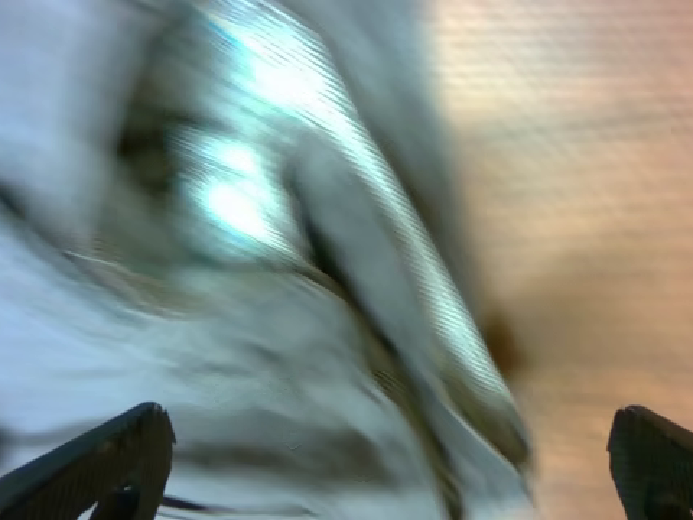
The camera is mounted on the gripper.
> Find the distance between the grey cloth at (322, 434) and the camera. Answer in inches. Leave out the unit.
8.6
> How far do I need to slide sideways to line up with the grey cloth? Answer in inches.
left 1.3
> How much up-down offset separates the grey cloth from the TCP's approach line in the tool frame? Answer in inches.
down 3.7
